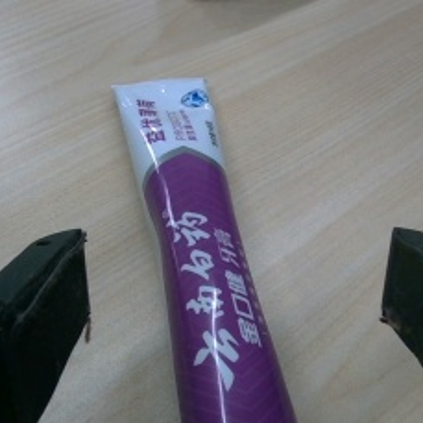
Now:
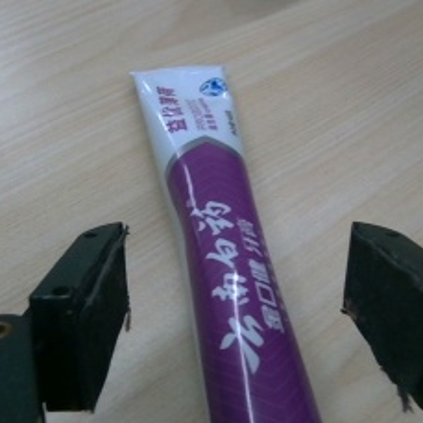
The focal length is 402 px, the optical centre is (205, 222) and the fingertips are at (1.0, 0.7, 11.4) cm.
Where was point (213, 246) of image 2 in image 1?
[188, 257]
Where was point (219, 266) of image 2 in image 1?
[193, 278]
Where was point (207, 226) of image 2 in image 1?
[183, 237]
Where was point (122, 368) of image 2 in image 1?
[96, 387]
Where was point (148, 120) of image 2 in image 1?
[128, 133]
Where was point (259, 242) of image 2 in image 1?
[237, 253]
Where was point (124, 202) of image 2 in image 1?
[104, 215]
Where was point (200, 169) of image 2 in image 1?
[178, 179]
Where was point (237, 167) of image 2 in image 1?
[216, 177]
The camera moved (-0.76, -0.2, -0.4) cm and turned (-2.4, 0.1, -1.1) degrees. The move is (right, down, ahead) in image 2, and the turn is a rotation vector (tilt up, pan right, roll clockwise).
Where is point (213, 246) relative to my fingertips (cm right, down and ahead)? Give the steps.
Match in image 1: (188, 257)
Lens distortion: small
Without the rotation = (188, 257) rotated by (2.4, -0.1, 1.1) degrees = (187, 240)
Shift in x = 187 − 213 = -26 px
Pixels from centre = 187 − 205 = -18 px
Depth = (focal length × move right − pixels from centre × move ahead) ÷ shift = (402 × (-0.76) − (-18) × (-0.4)) ÷ (-26) = (-305.52 − 7.2) ÷ (-26) = -312.72 ÷ (-26) = 12.0 cm
Right of the camera = (x − centre x) × depth ÷ focal length = (213 − 205) × 12.0 ÷ 402 = 0.2 cm
Down from the camera = (y − centre y) × depth ÷ focal length = (246 − 222) × 12.0 ÷ 402 = 0.7 cm
From the fingertips = (right, down, depth) − fingertips = (0.2, 0.7, 12.0) − (1.0, 0.7, 11.4) = (-0.8, 0.0, 0.6) cm
If I closed now, would that point be between the fingertips? maybe
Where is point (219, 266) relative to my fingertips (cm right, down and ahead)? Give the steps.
Match in image 1: (193, 278)
Lens distortion: small
Without the rotation = (193, 278) rotated by (2.4, -0.1, 1.1) degrees = (191, 261)
Shift in x = 191 − 219 = -28 px
Pixels from centre = 191 − 205 = -14 px
Depth = (focal length × move right − pixels from centre × move ahead) ÷ shift = (402 × (-0.76) − (-14) × (-0.4)) ÷ (-28) = (-305.52 − 5.6) ÷ (-28) = -311.12 ÷ (-28) = 11.1 cm
Right of the camera = (x − centre x) × depth ÷ focal length = (219 − 205) × 11.1 ÷ 402 = 0.4 cm
Down from the camera = (y − centre y) × depth ÷ focal length = (266 − 222) × 11.1 ÷ 402 = 1.2 cm
From the fingertips = (right, down, depth) − fingertips = (0.4, 1.2, 11.1) − (1.0, 0.7, 11.4) = (-0.6, 0.5, -0.3) cm
If I closed now, would that point be between the fingertips? yes
